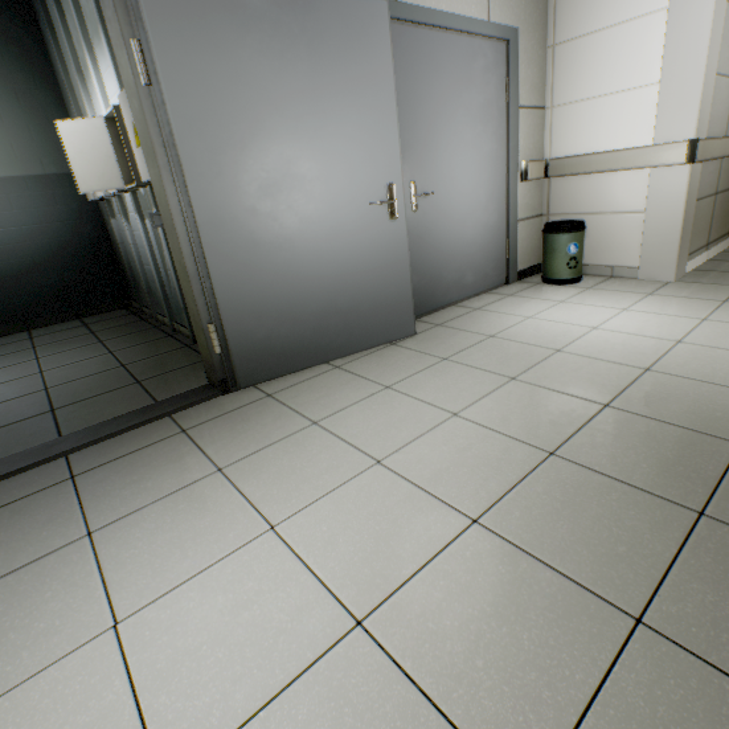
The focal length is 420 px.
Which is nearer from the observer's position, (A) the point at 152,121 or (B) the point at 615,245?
(A) the point at 152,121

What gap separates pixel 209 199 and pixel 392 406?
144 centimetres

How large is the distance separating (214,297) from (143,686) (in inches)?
70.5

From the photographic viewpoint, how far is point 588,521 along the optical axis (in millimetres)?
1356

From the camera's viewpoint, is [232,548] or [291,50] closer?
[232,548]

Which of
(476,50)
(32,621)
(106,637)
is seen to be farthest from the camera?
(476,50)

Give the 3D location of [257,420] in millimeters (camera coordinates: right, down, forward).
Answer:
(-566, 292, 2281)

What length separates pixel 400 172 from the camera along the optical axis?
2688 millimetres

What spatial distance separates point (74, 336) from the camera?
4.44 m

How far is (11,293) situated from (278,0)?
178 inches

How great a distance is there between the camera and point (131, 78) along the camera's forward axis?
2.01 meters

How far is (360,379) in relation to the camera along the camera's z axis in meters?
2.60

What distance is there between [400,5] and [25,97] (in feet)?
13.8

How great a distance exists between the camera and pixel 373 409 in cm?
222

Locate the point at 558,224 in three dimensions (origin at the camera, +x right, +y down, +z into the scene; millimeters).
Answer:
(1802, -1300, 3821)

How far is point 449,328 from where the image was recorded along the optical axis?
3.25 m

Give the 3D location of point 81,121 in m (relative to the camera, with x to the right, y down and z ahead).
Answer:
(-2.08, -1.80, 3.15)

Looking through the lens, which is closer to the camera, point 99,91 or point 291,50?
point 291,50

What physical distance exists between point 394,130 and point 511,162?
1773 millimetres

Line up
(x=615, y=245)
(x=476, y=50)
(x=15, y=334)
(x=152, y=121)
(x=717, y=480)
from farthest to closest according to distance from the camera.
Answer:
(x=15, y=334) → (x=615, y=245) → (x=476, y=50) → (x=152, y=121) → (x=717, y=480)

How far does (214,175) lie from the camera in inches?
86.4

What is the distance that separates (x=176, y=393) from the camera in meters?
2.75

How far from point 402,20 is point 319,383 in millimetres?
2501
